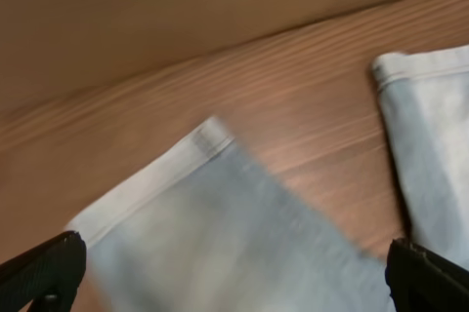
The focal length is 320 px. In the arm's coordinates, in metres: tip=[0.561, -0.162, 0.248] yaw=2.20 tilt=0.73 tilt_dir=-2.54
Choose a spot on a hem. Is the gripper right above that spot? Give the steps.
Hem: at (207, 140)
Where the gripper would land: (230, 233)
Error right in the image ≈ -0.027 m
Error up in the image ≈ 0.100 m
Image right, in the arm's axes = (cos(yaw), sin(yaw)) = (cos(2.20), sin(2.20)) = (-0.589, 0.808)
Image up, in the arm's axes = (-sin(yaw), cos(yaw)) = (-0.808, -0.589)
Move = error right * image right + error up * image up = -0.027 * (-0.589, 0.808) + 0.100 * (-0.808, -0.589) = (-0.065, -0.081) m
Target = tip + move = (0.561, -0.162) + (-0.065, -0.081) = (0.496, -0.243) m
Distance to move = sqrt((-0.065)^2 + (-0.081)^2) = 0.104 m
Lined up (within 0.02 m)? 0.104 >= 0.02, so no
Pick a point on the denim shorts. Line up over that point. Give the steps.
Denim shorts: at (465, 107)
Where the gripper would land: (230, 233)
Error right in the image ≈ 0.277 m
Error up in the image ≈ 0.145 m
Image right, in the arm's axes = (cos(yaw), sin(yaw)) = (cos(2.20), sin(2.20)) = (-0.589, 0.808)
Image up, in the arm's axes = (-sin(yaw), cos(yaw)) = (-0.808, -0.589)
Move = error right * image right + error up * image up = 0.277 * (-0.589, 0.808) + 0.145 * (-0.808, -0.589) = (-0.280, 0.138) m
Target = tip + move = (0.561, -0.162) + (-0.280, 0.138) = (0.281, -0.024) m
Distance to move = sqrt((-0.280)^2 + 0.138^2) = 0.312 m
Lined up before the move (within 0.02 m)? 0.312 >= 0.02, so no
